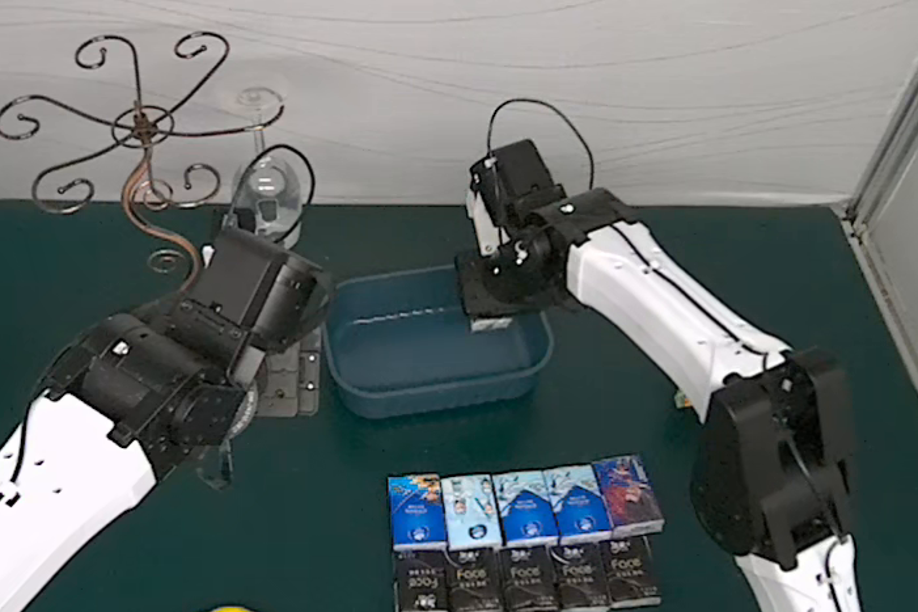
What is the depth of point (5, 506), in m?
0.459
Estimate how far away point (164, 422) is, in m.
0.489
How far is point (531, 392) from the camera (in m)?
1.054
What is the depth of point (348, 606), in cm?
89.9
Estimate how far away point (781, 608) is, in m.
0.640
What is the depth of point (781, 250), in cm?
121.4
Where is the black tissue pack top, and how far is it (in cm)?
(633, 575), 90.5 cm
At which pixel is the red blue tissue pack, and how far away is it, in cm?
(625, 480), 95.9 cm
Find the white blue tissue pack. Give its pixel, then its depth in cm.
(476, 520), 93.2 cm
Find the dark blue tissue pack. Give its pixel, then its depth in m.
(415, 501), 0.944 m
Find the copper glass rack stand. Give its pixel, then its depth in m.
(151, 123), 0.868 m
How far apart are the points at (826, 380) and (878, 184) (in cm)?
71.4
